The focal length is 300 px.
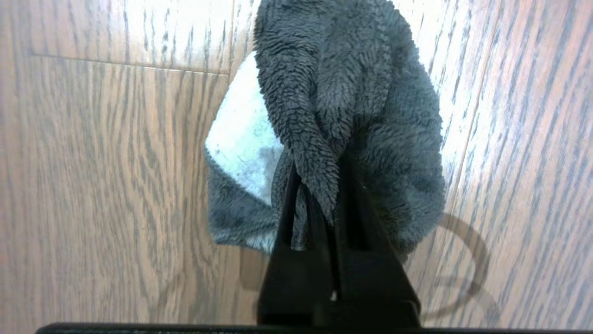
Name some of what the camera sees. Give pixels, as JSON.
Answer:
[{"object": "cloth", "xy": [352, 93]}]

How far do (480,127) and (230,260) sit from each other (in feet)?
0.535

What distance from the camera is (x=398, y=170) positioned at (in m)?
0.126

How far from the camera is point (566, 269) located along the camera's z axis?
0.159 m

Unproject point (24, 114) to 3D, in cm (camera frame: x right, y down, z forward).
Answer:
(-17.3, -3.2, 19.0)

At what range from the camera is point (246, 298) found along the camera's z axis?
19.3 cm

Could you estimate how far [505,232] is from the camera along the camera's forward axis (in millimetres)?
160

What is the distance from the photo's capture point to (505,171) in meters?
0.154

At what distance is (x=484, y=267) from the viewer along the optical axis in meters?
0.165

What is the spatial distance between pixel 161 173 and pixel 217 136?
0.061m

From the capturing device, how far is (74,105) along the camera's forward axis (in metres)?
0.183

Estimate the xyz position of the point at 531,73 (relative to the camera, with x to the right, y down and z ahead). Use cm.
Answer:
(11.7, -4.4, 14.3)

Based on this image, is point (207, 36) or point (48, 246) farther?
point (48, 246)

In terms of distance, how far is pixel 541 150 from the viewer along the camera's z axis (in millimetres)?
149

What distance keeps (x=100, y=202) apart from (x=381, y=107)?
18.6cm

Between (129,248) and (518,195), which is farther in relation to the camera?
(129,248)

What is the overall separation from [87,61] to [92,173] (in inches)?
2.72

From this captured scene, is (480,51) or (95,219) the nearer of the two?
(480,51)
